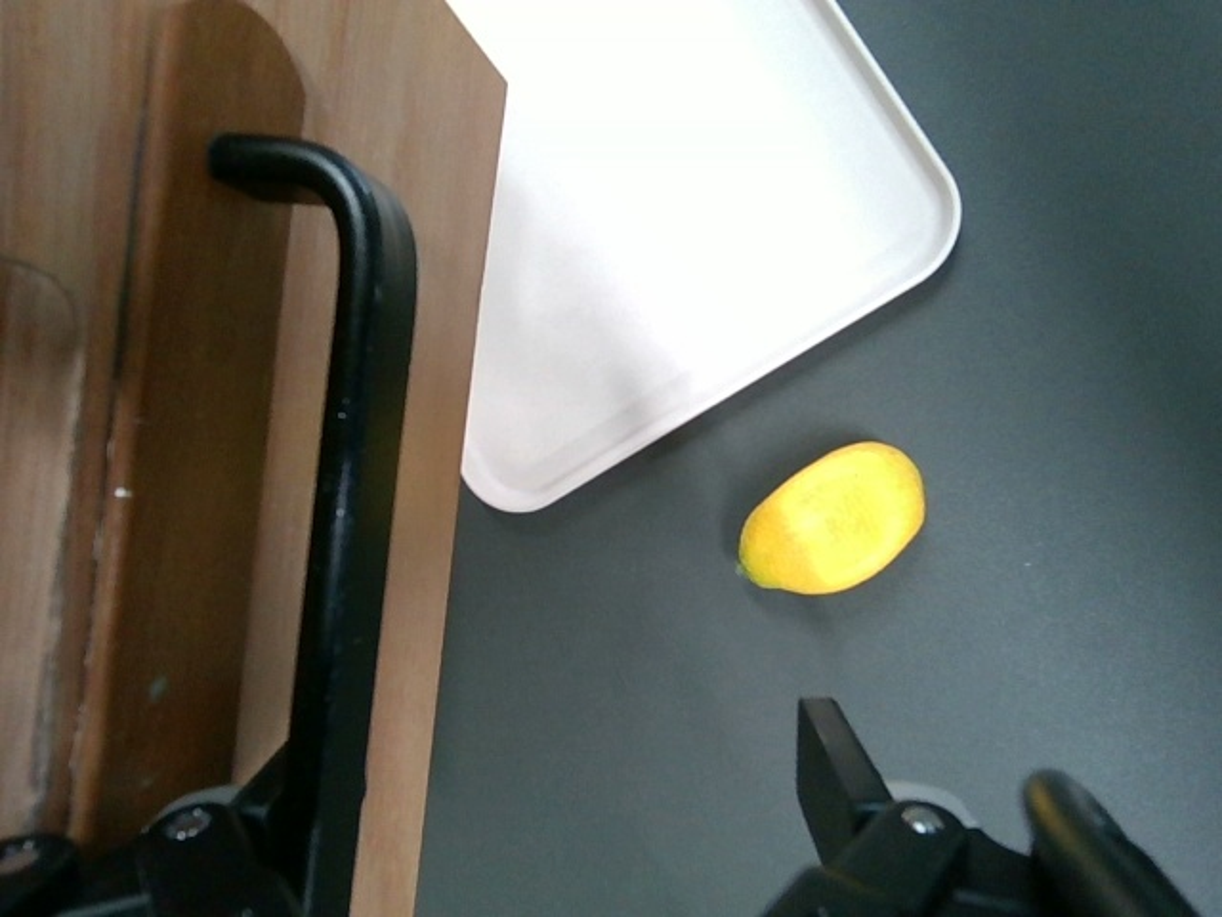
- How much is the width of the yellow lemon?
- 5.1 centimeters
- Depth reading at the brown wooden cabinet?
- 10.5 centimeters
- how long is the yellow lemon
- 8.2 centimeters
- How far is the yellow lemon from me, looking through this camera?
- 30.4 centimeters
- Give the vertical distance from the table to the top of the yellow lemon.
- 4.2 centimeters
